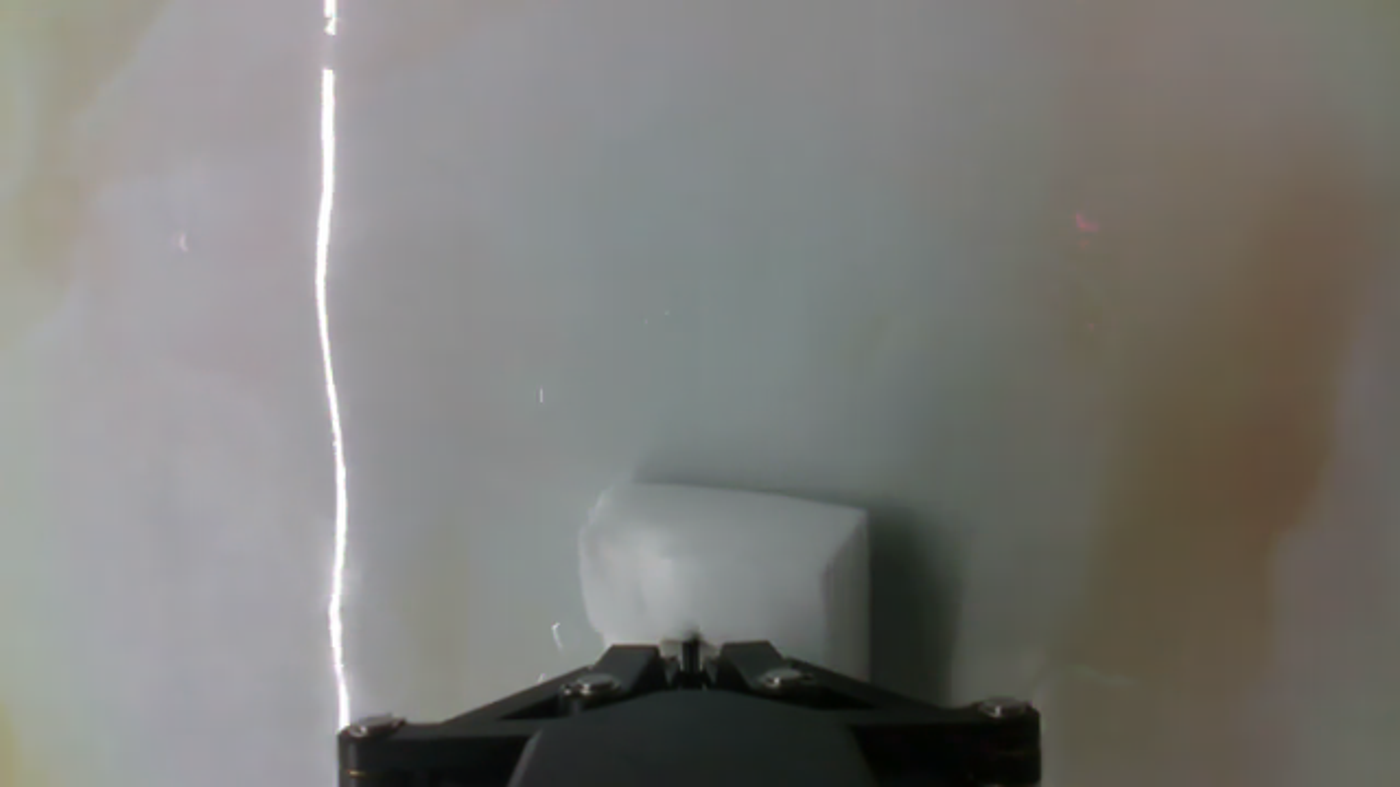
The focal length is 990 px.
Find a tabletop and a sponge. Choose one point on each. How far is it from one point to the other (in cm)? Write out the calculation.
Tabletop: pixel (878, 261), depth: about 24.2 cm
Sponge: pixel (718, 573), depth: about 23.3 cm
Offset across the image: about 8.4 cm
Depth offset = 24.2 - 23.3 = 0.9 cm
Total distance = sqrt(offset across the image^2 + depth offset^2) = sqrt(8.4^2 + 0.9^2) = 8.4 cm
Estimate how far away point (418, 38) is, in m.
0.270
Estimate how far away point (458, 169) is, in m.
0.271
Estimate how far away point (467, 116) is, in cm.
26.9
